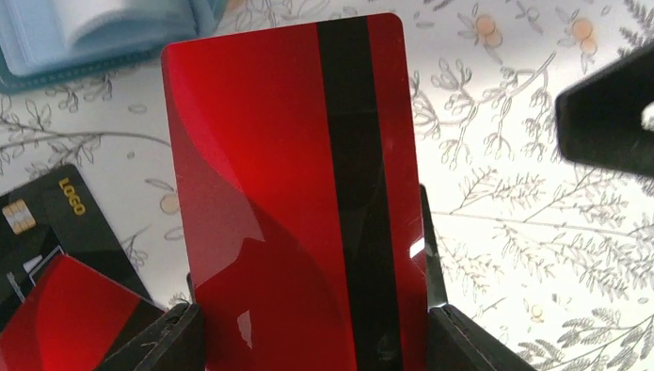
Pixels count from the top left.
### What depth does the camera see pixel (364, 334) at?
~0.091 meters.

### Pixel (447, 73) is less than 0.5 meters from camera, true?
Yes.

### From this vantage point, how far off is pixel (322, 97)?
~0.087 meters.

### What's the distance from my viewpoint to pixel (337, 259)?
~0.090 meters.

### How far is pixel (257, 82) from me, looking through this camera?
~0.087 meters.

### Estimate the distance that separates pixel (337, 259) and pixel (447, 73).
~0.142 meters.

